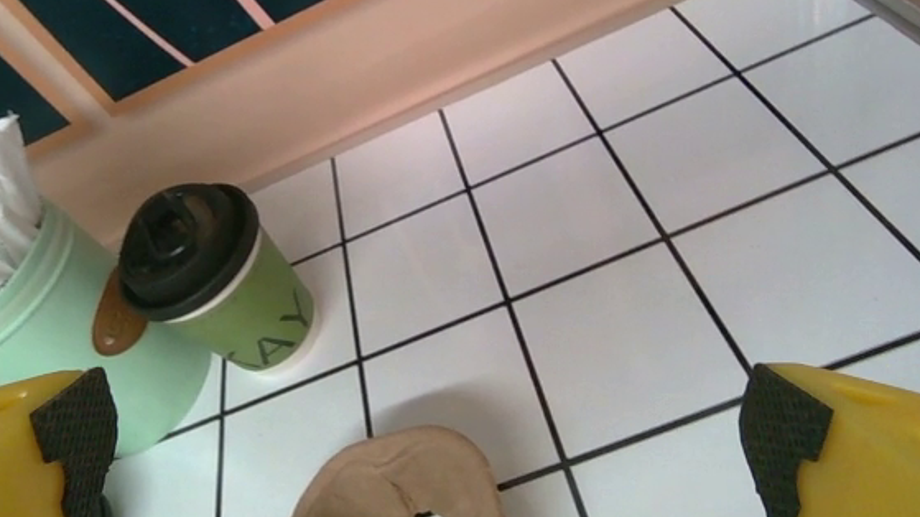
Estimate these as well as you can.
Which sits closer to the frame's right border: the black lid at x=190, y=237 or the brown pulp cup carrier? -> The brown pulp cup carrier
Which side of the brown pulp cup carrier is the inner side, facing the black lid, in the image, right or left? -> Left
